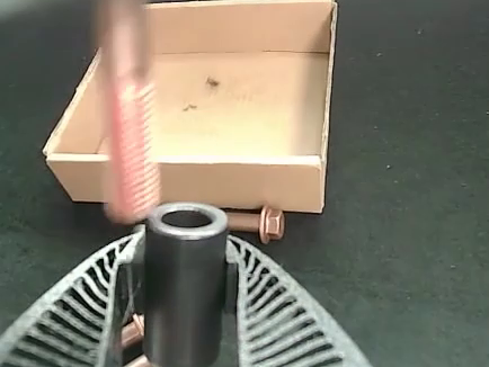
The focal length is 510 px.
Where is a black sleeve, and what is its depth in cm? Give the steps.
Position in the image: (185, 297)
Edges: (144, 287), (224, 289)
Apparent size = √((224 − 144)² + (289 − 287)²) = 80 px
True size ≈ 1.9 cm
Depth = focal length × true size / apparent size = 510 × 1.9 / 80 = 12.1 cm
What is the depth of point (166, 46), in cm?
39.7
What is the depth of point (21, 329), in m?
0.09
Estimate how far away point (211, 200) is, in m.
0.29
